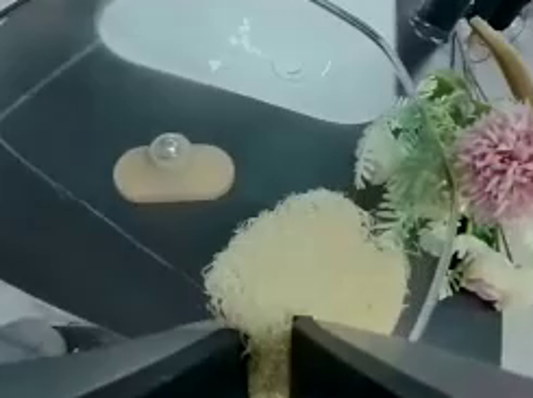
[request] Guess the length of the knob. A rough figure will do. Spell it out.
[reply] seventy-eight millimetres
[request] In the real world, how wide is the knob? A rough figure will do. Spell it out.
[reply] forty-five millimetres
